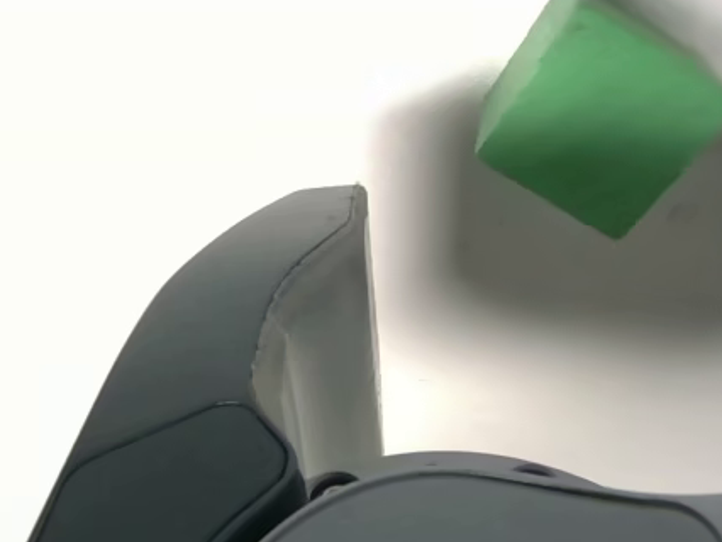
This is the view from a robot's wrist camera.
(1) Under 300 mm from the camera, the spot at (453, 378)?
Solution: Yes
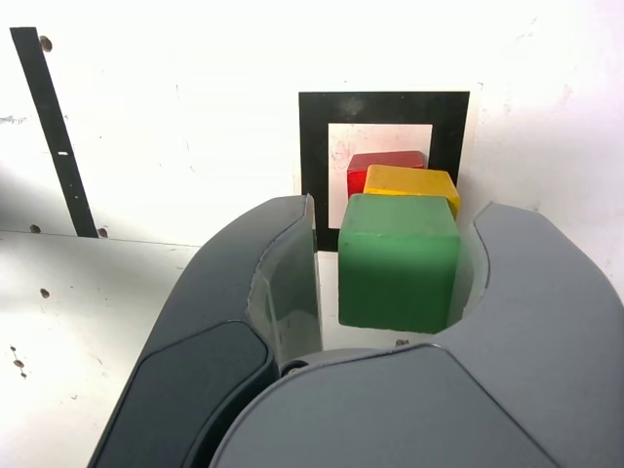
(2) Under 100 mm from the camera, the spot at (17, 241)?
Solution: No
